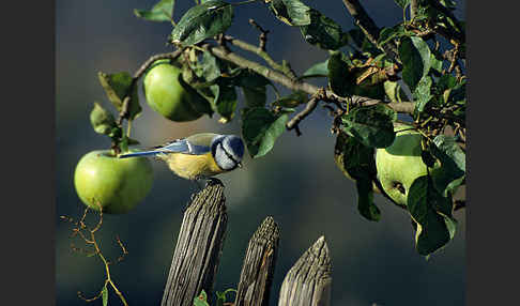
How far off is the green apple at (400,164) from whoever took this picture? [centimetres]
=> 72.6
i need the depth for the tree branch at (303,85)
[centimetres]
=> 81.3
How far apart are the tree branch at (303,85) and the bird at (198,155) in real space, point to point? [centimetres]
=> 12.2
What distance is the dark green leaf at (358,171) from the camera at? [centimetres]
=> 78.5
